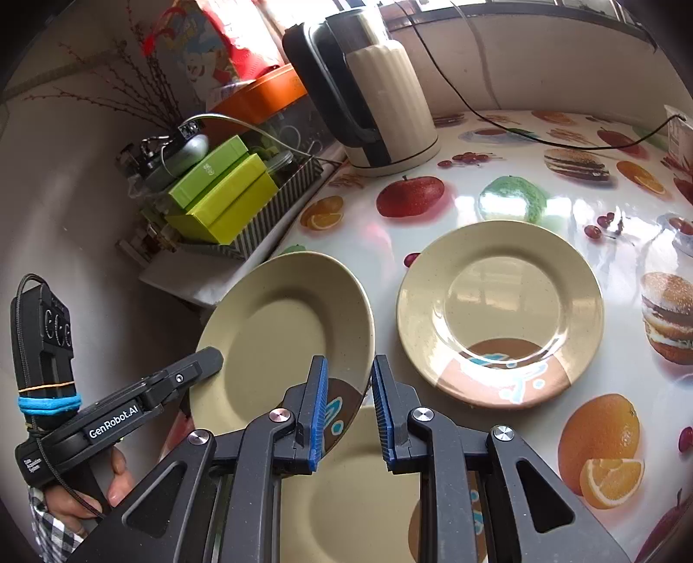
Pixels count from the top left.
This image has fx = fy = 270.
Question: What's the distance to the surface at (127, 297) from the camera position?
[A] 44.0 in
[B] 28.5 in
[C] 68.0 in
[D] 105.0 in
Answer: B

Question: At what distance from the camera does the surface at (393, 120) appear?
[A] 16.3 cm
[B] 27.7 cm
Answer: B

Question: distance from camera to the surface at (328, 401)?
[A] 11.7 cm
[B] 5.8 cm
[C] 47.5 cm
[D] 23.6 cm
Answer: A

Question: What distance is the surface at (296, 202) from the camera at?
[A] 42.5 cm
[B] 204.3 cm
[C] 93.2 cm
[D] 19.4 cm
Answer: A

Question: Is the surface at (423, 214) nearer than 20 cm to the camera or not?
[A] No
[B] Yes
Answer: A

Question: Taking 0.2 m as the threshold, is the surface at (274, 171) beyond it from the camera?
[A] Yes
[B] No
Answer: A

